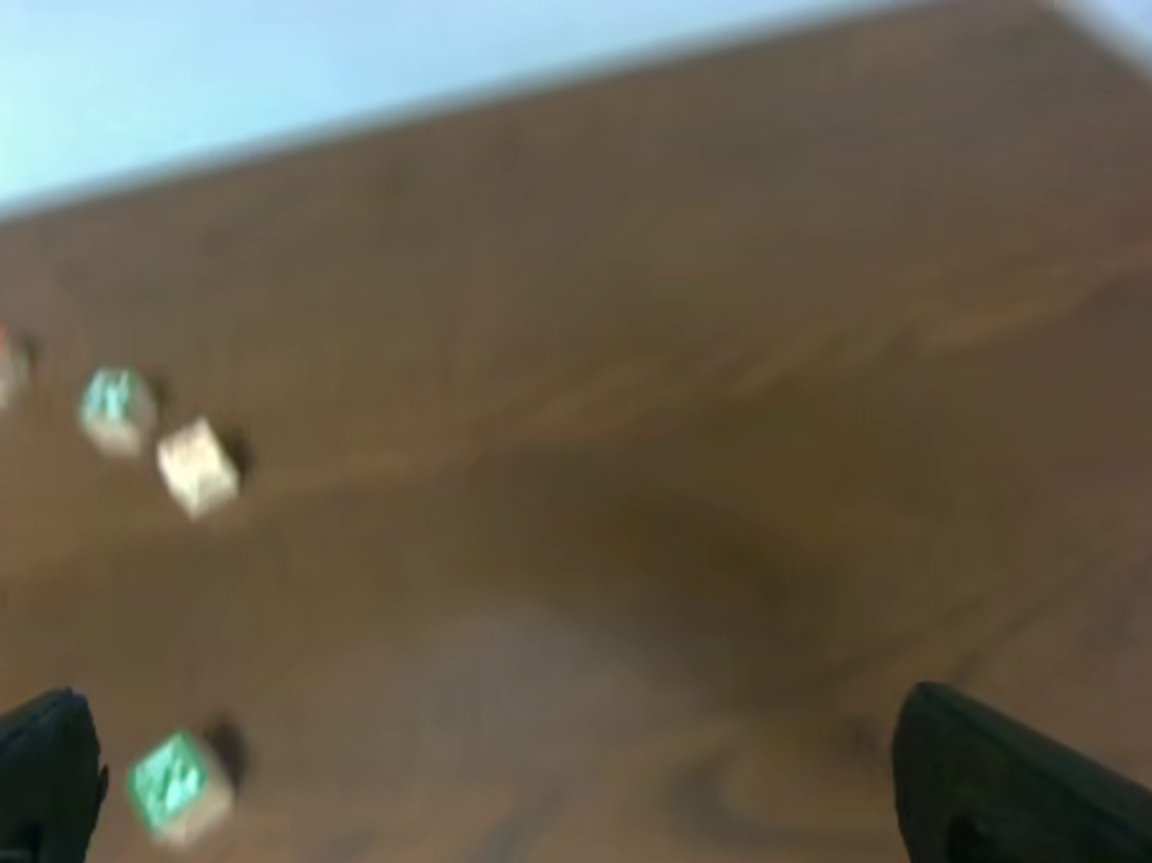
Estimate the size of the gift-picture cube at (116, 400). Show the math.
Real span ≈ 5.2 cm
Edge pixels: (116, 368), (116, 454)
Span in the image = 454 - 368 = 86 px
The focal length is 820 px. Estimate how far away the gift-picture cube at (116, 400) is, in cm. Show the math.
Distance from the camera = focal length × real span / span in the image = 820 × 5.2 / 86 = 49.6 cm
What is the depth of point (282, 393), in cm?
49.8
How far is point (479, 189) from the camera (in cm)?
58.5
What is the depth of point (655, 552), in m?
0.41
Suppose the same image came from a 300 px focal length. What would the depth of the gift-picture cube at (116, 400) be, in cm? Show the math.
Distance from the camera = focal length × real span / span in the image = 300 × 5.2 / 86 = 18.1 cm
